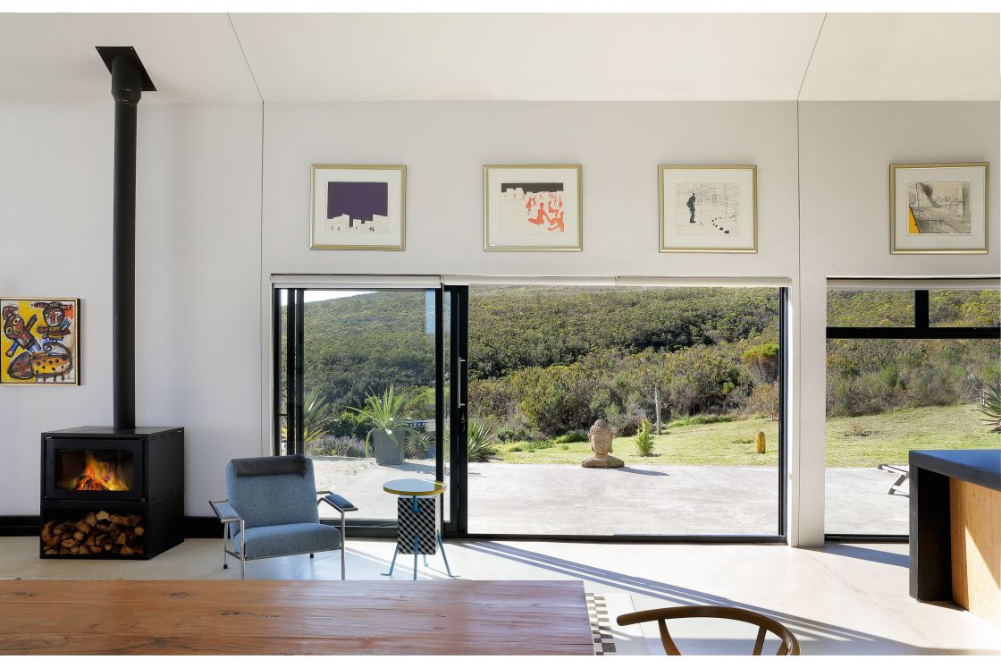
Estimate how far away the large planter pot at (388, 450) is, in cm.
544.5
